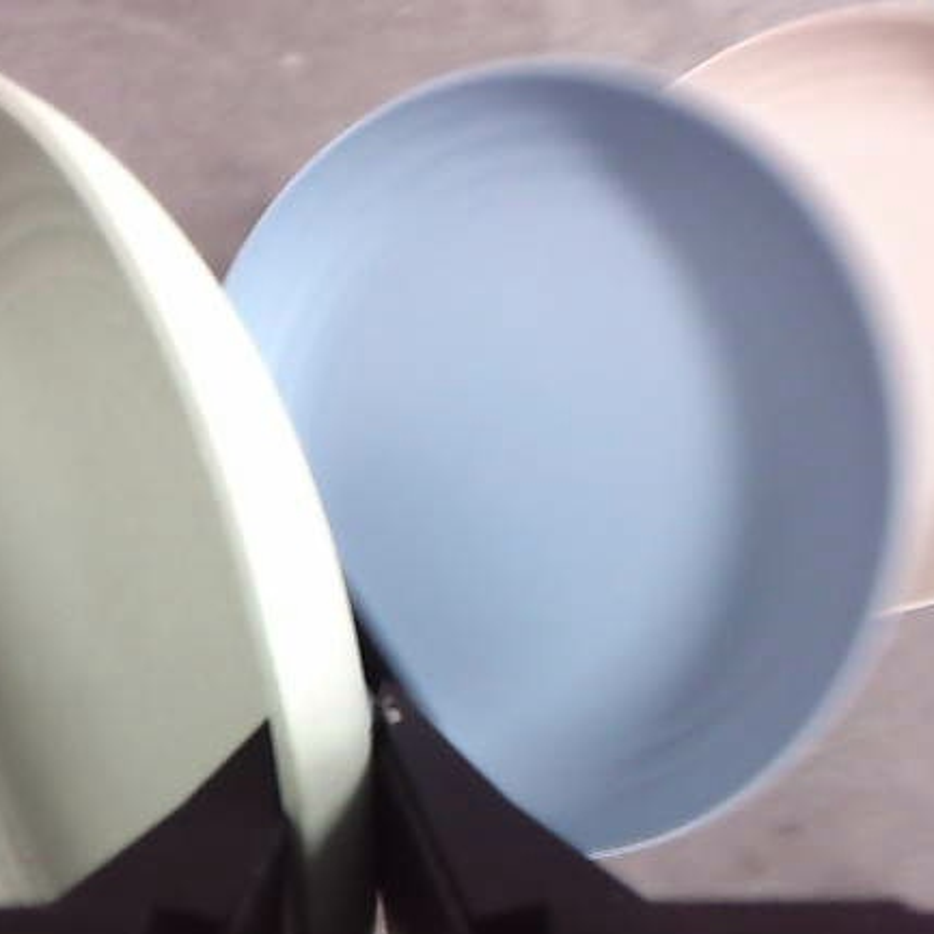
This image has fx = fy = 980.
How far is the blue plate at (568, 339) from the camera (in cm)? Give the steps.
Physical size ≈ 17.9 cm
Opposite edges: (456, 76), (745, 785)
Size in pixels = √((745 − 456)² + (785 − 76)²) = 766 px
Depth = focal length × physical size / size in pixels = 980 × 17.9 / 766 = 22.9 cm
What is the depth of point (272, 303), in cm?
28.7
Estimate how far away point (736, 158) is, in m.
0.217
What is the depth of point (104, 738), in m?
0.191
